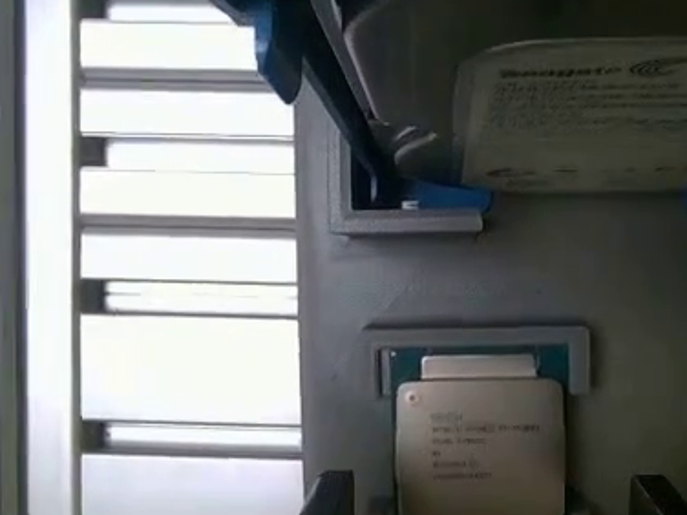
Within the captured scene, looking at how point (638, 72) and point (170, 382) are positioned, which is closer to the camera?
point (638, 72)

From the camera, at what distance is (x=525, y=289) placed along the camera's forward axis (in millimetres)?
185

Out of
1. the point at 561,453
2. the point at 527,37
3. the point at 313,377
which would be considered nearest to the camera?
the point at 527,37

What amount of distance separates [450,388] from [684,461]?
6.8 cm

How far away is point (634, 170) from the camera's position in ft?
0.470

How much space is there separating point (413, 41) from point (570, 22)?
15 mm

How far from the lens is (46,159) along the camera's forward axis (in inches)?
8.35

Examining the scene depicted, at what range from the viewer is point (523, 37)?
2.61 inches

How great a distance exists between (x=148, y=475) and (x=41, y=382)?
0.040 m

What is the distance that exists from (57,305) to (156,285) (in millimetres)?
29

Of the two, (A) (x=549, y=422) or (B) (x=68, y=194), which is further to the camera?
(B) (x=68, y=194)

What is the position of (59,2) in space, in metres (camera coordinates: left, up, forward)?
(0.077, 0.070, 0.210)

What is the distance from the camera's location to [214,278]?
0.206m

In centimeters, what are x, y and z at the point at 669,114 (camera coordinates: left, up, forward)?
(-4.5, 2.0, 9.5)

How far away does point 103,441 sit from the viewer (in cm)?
21.3

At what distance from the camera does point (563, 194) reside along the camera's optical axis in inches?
7.24

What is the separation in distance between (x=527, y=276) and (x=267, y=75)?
134 millimetres

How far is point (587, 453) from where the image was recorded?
0.184 meters

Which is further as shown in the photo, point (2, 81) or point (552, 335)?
point (2, 81)

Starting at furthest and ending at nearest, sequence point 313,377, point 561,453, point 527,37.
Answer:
point 313,377 > point 561,453 > point 527,37

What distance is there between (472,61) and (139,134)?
0.152 meters

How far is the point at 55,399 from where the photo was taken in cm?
21.2

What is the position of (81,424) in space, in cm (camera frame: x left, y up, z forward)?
(7.4, -4.8, 21.2)
